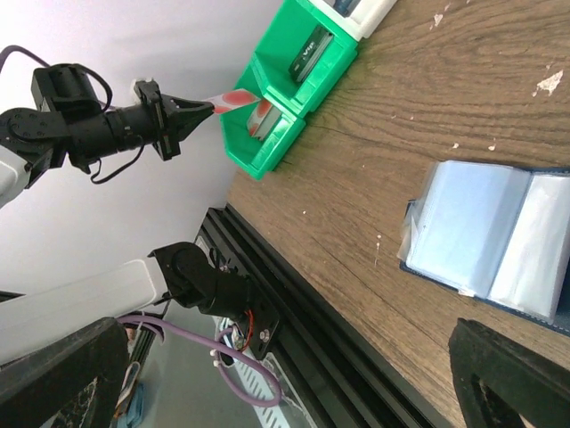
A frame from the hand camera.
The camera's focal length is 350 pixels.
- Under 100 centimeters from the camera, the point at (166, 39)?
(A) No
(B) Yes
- (B) Yes
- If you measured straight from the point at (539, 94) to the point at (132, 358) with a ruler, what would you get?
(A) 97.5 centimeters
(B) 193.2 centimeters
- (A) 97.5 centimeters
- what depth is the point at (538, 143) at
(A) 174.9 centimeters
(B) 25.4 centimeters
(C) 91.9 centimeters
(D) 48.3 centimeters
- (B) 25.4 centimeters
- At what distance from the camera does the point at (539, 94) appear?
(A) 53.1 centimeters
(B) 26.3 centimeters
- (B) 26.3 centimeters
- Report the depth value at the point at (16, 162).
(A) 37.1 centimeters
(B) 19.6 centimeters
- (A) 37.1 centimeters
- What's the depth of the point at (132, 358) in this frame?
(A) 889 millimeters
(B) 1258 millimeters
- (A) 889 millimeters
